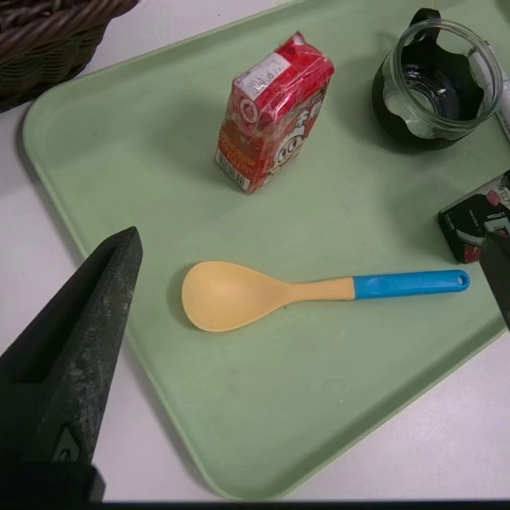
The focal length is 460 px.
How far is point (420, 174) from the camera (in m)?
0.32
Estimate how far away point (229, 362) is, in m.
0.27
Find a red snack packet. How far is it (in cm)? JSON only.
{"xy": [278, 89], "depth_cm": 20.9}
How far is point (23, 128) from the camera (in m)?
0.26
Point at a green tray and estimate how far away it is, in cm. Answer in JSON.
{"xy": [278, 388], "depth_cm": 26.8}
